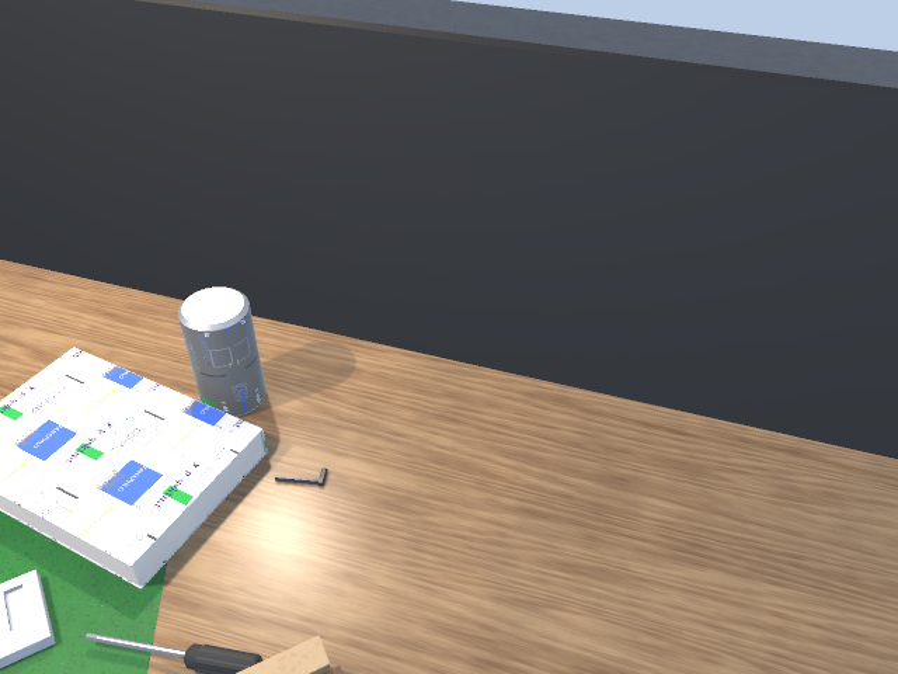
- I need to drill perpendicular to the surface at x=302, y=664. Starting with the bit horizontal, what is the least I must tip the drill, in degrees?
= 74
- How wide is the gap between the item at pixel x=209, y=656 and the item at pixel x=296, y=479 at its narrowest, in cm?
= 16.8
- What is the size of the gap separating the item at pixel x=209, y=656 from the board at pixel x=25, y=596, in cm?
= 2.7
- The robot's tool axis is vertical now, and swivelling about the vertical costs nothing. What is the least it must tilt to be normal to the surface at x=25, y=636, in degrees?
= 0
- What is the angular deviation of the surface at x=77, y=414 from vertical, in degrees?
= 90
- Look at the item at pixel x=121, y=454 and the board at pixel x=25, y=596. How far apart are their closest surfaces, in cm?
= 3.1
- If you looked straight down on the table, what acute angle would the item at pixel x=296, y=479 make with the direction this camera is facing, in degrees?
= 85
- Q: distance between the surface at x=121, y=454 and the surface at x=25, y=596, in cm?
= 13.8
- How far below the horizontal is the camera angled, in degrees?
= 40
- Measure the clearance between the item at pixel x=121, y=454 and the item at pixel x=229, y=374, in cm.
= 1.2
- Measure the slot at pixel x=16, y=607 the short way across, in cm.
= 1.4
